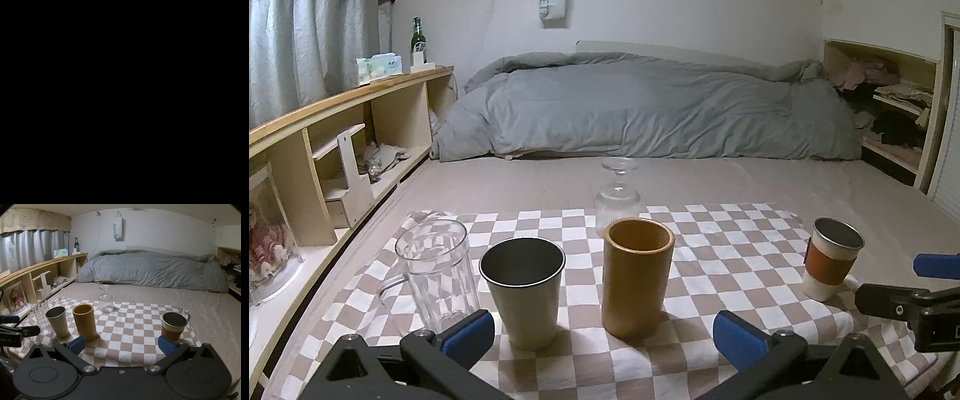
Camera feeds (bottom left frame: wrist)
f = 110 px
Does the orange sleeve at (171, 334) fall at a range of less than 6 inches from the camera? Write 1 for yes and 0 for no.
0
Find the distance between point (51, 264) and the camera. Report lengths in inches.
Point (51, 264) sits about 40.3 inches away.
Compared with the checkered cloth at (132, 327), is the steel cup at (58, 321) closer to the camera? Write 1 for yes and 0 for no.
1
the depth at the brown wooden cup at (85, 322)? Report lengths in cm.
Roughly 33.3 centimeters from the viewpoint.
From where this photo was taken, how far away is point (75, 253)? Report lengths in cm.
122.0 centimeters from the camera.
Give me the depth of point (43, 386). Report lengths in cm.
About 3.3 centimeters.
